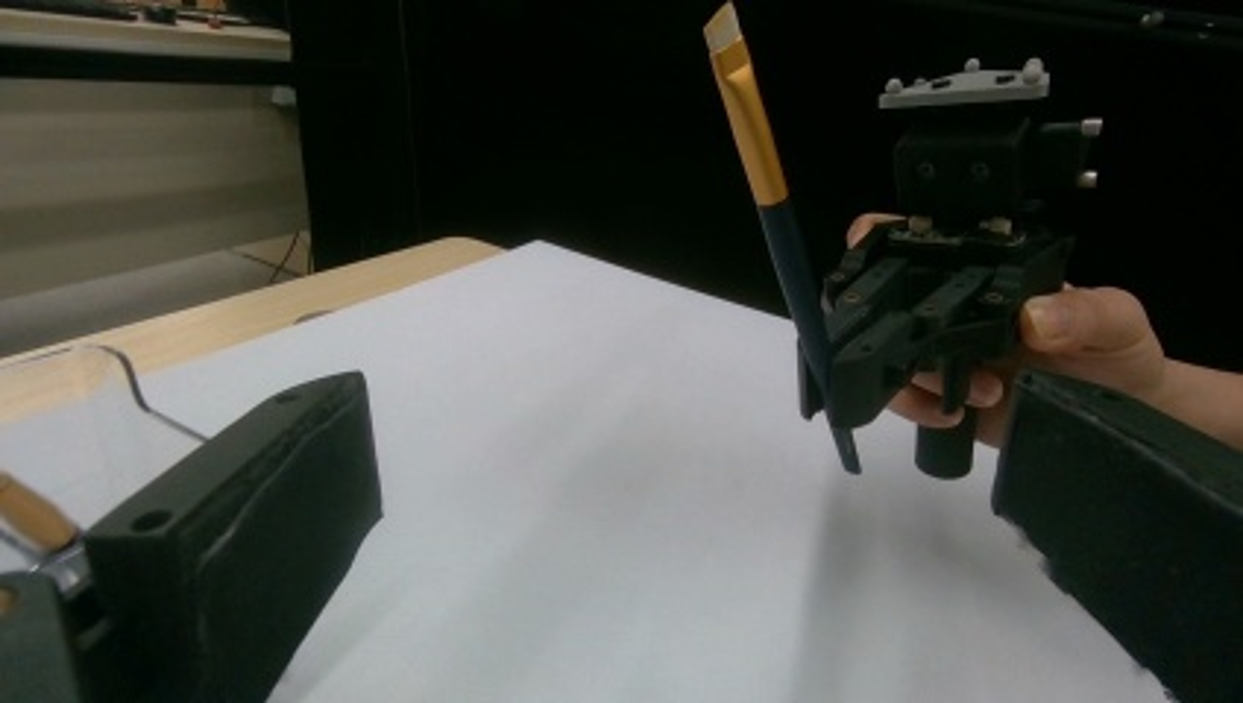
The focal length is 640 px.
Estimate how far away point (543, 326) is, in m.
0.486
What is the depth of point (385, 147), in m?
1.411
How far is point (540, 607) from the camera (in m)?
0.251
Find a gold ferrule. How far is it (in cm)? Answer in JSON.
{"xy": [731, 60], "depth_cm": 12.6}
